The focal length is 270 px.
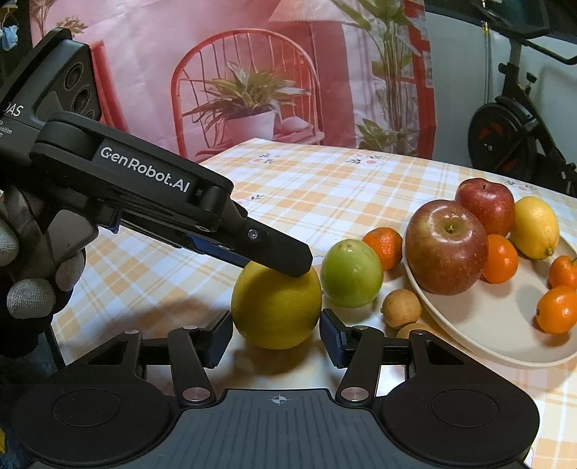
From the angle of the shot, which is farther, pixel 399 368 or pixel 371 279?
pixel 371 279

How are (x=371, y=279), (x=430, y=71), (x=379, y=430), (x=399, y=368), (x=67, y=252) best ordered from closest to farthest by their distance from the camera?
1. (x=379, y=430)
2. (x=67, y=252)
3. (x=399, y=368)
4. (x=371, y=279)
5. (x=430, y=71)

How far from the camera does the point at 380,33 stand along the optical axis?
0.586 m

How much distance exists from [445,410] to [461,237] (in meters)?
0.131

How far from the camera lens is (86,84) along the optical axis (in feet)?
0.338

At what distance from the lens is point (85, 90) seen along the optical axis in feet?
0.347

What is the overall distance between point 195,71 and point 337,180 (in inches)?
19.05

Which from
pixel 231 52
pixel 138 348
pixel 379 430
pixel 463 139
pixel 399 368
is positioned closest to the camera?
pixel 379 430

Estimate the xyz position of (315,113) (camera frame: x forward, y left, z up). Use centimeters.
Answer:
(70.3, -11.1, 40.6)

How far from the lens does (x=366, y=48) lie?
612mm

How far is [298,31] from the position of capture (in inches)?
21.39

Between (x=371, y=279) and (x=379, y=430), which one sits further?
(x=371, y=279)

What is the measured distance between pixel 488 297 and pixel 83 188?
0.854ft

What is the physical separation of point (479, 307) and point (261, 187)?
32.0 centimetres

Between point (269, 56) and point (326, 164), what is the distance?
411 millimetres

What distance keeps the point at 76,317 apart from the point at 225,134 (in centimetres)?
58.5

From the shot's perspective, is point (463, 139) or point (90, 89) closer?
point (90, 89)

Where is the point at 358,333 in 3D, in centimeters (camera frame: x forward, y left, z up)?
(9.6, -3.1, -3.1)

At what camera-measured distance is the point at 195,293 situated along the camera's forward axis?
0.758 ft

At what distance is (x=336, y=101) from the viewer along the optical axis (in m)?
0.697

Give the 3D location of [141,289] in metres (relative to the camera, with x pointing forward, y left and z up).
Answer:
(0.247, 0.138, -0.037)

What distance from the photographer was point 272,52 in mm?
564

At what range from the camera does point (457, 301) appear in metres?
0.164
